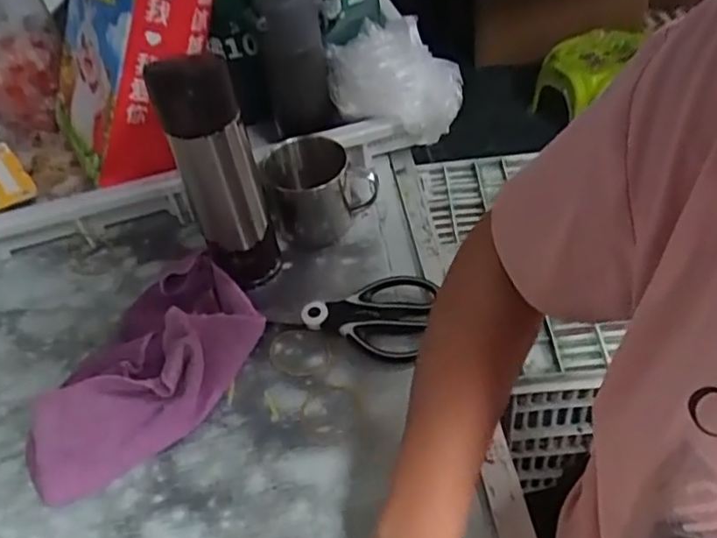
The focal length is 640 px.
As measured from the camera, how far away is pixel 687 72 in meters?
0.263

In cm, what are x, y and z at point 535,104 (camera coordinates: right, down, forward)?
(49.8, -46.2, 180.2)

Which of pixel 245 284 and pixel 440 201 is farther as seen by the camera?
pixel 440 201

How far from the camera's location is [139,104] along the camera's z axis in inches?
25.04

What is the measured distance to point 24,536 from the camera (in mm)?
477

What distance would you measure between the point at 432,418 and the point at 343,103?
383mm

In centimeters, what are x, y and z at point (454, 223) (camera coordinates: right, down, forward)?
(15.0, -7.0, 99.6)

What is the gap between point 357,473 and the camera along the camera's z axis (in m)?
0.478

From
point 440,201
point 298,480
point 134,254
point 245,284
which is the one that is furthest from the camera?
point 440,201

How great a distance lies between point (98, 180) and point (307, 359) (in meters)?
0.302

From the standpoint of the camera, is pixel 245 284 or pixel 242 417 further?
pixel 245 284

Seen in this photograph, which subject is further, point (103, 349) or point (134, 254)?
point (134, 254)

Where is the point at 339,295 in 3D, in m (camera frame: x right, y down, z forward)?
(-0.018, 0.025, 0.593)

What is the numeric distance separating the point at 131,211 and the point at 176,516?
0.353 meters

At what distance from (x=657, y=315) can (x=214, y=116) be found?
0.352 meters

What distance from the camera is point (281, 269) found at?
0.638 meters

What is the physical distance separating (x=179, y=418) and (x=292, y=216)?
228mm

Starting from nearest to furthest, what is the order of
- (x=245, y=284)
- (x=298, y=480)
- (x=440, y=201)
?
(x=298, y=480)
(x=245, y=284)
(x=440, y=201)

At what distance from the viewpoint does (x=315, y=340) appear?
56.9cm

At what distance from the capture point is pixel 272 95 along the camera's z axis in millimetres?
715

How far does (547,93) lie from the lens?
70.81 inches

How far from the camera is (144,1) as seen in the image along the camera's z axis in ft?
1.991
